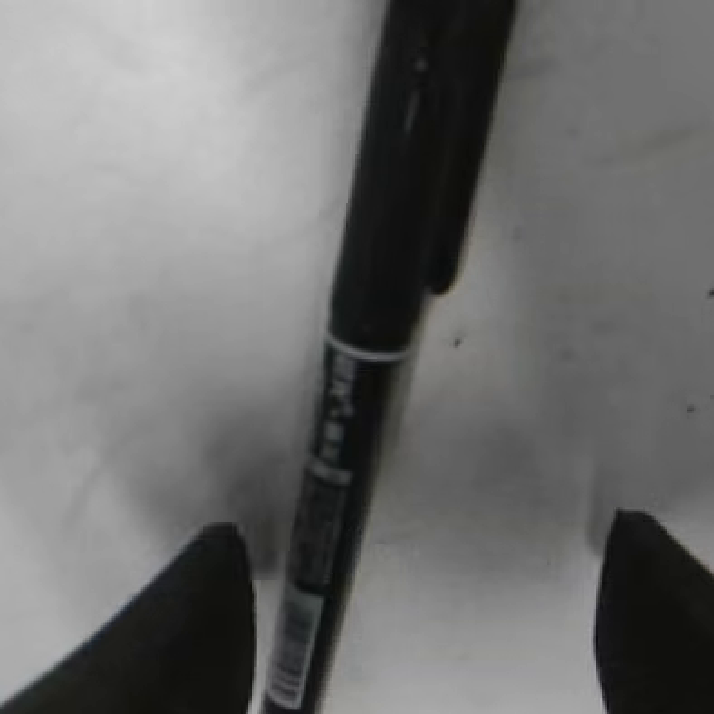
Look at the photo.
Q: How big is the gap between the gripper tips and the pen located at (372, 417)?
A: 0.027 metres
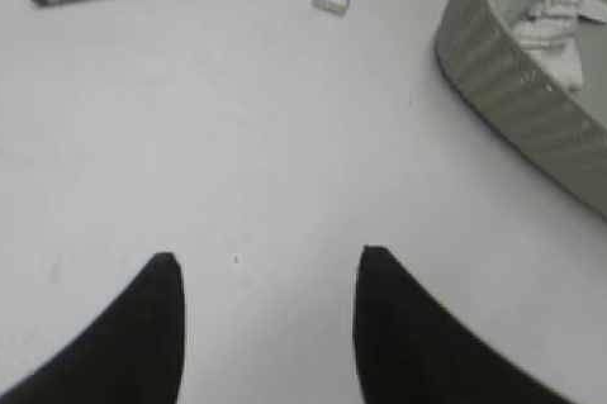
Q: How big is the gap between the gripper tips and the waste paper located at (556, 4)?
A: 0.298 metres
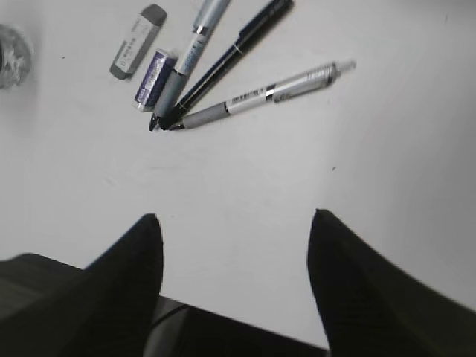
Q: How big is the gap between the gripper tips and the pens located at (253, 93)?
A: 0.167 metres
